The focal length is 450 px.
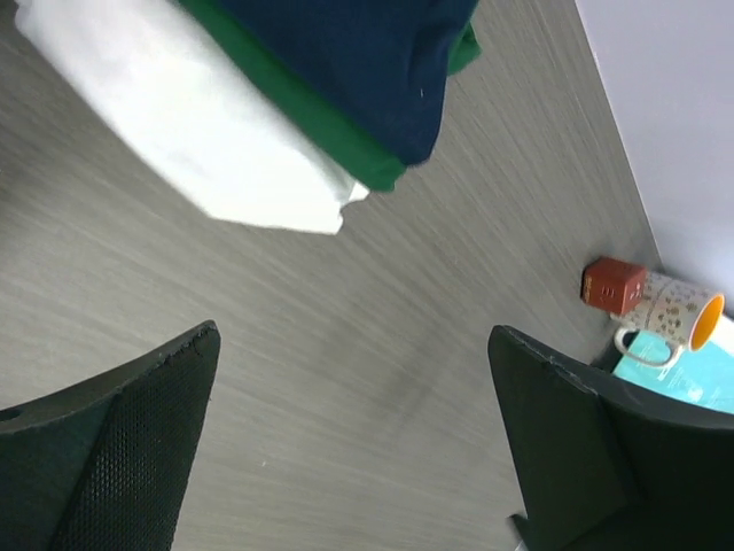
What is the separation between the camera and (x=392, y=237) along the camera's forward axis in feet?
1.315

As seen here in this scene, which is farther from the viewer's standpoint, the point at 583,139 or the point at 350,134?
the point at 583,139

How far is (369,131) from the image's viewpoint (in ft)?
0.831

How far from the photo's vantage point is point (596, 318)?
0.667 m

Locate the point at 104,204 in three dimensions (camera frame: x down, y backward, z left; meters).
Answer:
(-0.044, -0.269, 0.158)

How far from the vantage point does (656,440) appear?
0.067 metres

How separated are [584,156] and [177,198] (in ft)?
1.478

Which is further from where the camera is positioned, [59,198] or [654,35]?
[654,35]

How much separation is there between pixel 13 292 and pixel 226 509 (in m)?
0.252

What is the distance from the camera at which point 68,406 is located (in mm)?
82

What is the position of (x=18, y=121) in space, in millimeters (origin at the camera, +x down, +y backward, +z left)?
(-83, -234, 184)

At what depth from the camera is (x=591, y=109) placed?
1.644 feet

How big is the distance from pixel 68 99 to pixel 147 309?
5.25 inches

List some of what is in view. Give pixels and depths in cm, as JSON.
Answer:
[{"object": "green shirt", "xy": [365, 158], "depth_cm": 27.9}, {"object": "grey wood-grain table", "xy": [379, 344], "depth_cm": 43.4}, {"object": "navy shirt", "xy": [356, 57], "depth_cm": 23.5}, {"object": "white cloth", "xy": [195, 126], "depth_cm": 24.4}, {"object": "speckled mug", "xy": [671, 316], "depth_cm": 60.1}]

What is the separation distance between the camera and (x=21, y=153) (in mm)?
239

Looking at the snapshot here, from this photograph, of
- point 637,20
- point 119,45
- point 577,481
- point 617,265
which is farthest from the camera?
point 617,265

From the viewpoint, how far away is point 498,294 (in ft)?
1.688

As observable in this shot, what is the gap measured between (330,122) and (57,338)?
214 mm
